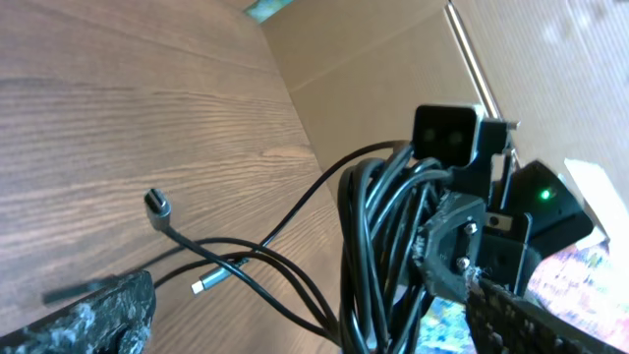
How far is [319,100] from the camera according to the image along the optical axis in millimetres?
850

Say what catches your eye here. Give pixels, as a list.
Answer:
- dark plug (158, 206)
- coils (378, 247)
- silver-tipped plug (203, 286)

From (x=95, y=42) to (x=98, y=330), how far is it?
453 millimetres

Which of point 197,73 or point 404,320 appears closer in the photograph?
point 404,320

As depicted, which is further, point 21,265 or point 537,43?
point 537,43

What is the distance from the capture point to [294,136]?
80.9 centimetres

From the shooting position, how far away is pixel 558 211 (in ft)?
0.83

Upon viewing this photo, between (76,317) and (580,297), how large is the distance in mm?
941

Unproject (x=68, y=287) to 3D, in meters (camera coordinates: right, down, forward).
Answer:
(-0.223, 0.099, 0.285)

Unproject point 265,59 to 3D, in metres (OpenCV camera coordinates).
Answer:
(-0.129, -0.306, 0.828)

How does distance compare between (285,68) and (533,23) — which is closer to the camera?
(533,23)

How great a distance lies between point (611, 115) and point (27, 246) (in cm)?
93.1

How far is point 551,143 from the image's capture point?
2.215 feet

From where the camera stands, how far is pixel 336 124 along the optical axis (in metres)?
0.84

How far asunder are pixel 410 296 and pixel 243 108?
56.3 centimetres

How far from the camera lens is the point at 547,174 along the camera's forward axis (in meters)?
0.25

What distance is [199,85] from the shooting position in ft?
1.81

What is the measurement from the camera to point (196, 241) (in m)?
0.43
